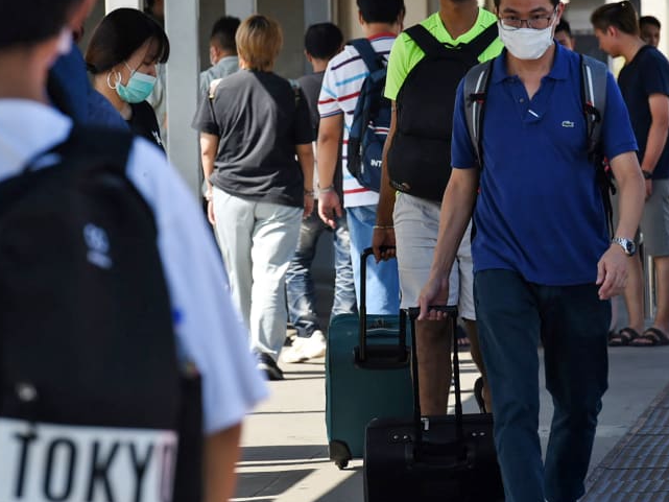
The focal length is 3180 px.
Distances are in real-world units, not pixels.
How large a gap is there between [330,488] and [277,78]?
5.17m

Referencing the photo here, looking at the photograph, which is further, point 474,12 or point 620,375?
point 620,375

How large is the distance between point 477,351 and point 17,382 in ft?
29.6

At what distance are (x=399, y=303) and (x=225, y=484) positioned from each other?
10.0 meters

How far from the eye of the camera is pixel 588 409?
9.35 meters

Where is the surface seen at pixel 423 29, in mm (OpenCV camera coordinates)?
(317, -791, 11374)

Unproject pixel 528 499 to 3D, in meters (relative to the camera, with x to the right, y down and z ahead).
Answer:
(0.55, 0.70, 8.99)

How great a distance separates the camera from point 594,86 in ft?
30.1

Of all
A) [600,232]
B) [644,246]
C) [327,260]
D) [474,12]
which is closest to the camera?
[600,232]

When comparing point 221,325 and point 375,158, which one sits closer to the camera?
point 221,325

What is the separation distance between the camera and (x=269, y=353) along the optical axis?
16894mm

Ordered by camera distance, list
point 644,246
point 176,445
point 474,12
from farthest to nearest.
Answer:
1. point 644,246
2. point 474,12
3. point 176,445

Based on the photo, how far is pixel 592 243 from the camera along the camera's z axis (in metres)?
9.14

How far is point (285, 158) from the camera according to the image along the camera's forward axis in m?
16.8

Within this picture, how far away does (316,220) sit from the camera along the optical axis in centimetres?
2003

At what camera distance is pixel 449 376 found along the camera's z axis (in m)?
11.5

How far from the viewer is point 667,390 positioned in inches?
633

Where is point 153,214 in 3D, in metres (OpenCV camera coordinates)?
(-0.18, -0.04, 3.19)

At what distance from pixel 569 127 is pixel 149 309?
6.08 metres

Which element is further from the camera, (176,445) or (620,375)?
(620,375)

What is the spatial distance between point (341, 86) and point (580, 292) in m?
5.88

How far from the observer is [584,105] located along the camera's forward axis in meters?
9.13

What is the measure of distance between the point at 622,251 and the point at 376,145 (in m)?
4.61
